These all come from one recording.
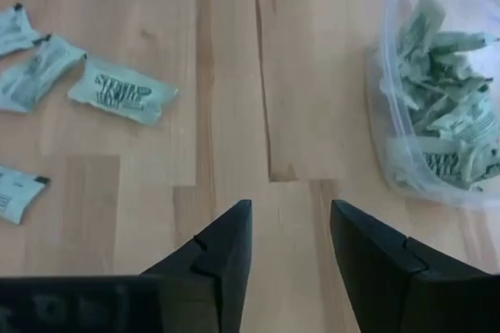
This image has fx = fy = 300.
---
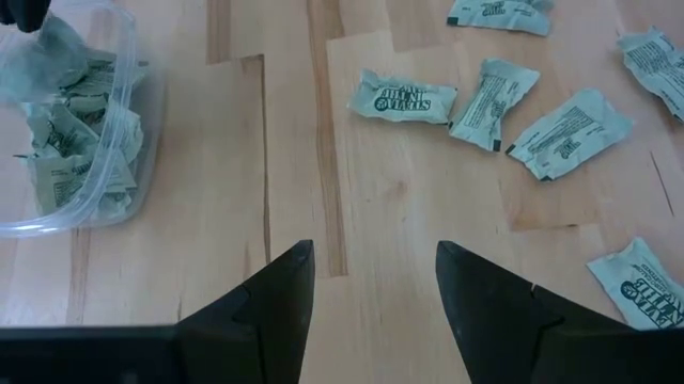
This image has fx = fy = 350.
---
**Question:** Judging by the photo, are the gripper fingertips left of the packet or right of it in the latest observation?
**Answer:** left

